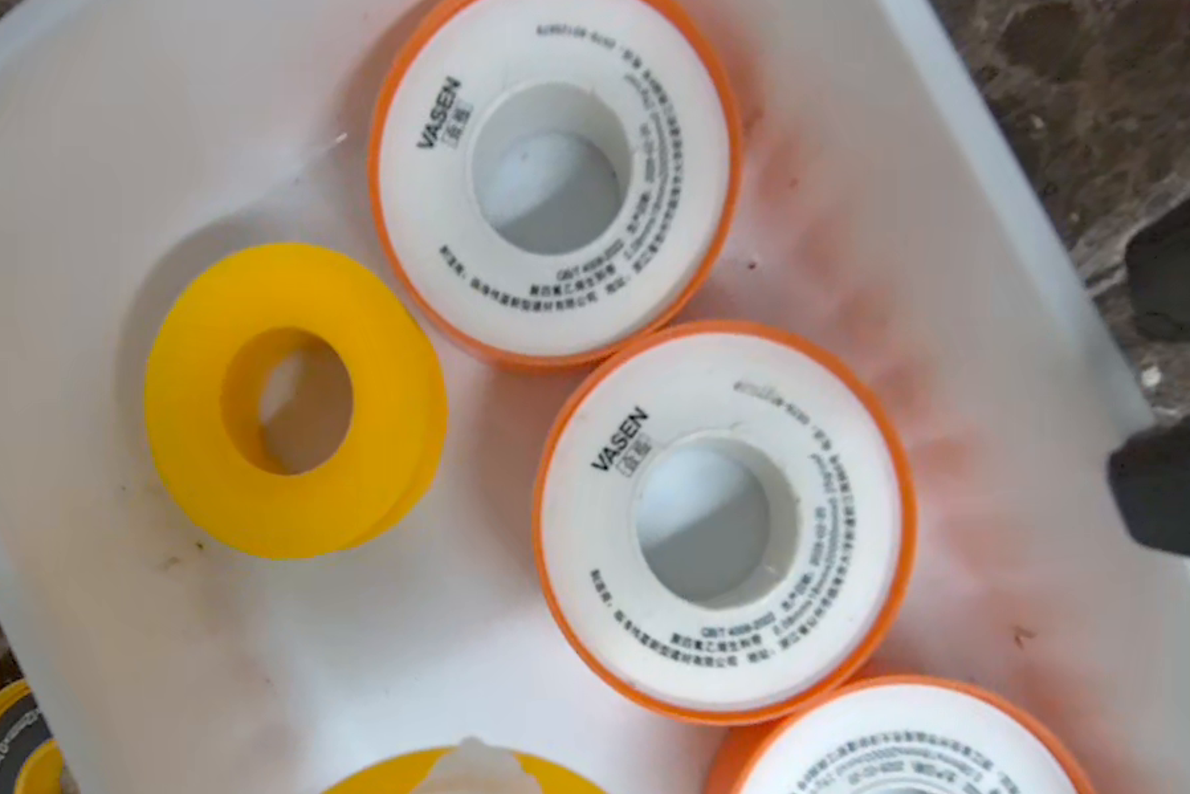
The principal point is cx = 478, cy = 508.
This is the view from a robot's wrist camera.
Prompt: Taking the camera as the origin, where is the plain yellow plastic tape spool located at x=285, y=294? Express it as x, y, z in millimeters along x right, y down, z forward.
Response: [-37, -40, 173]

